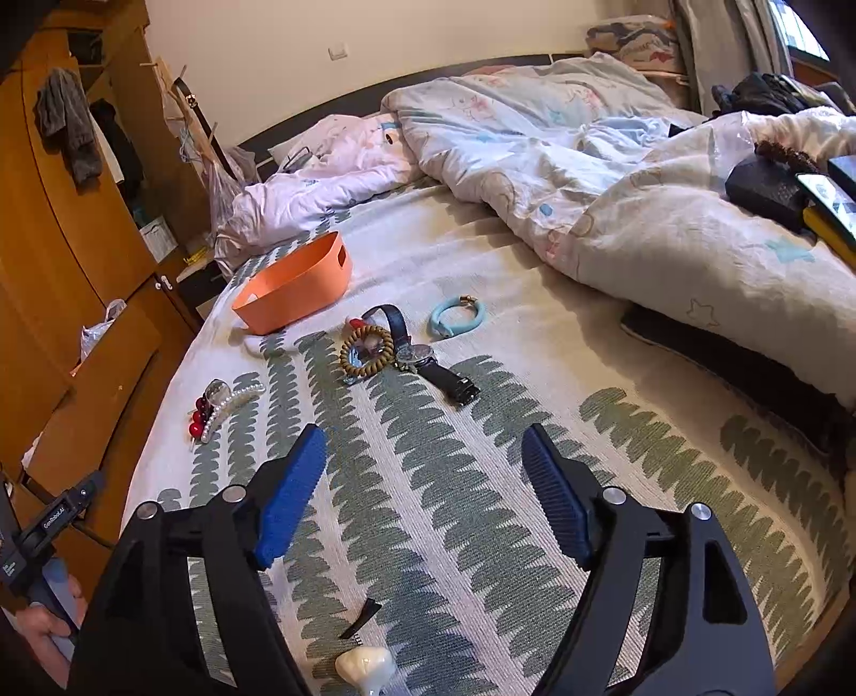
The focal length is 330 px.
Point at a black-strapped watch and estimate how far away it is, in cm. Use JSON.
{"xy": [417, 358], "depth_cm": 31.1}
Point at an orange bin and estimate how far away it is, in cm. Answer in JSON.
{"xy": [310, 279], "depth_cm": 43.7}
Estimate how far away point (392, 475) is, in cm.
22.2
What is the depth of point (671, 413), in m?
0.194
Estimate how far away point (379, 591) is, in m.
0.164
